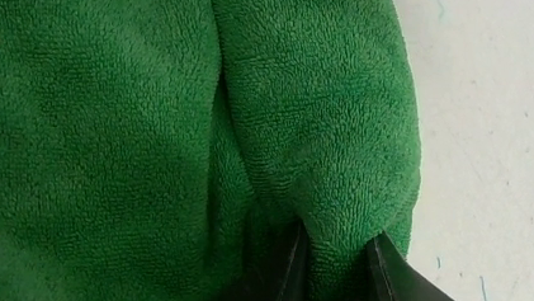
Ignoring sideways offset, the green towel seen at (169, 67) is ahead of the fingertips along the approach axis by 19 mm.
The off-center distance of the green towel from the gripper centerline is 42 mm to the left.
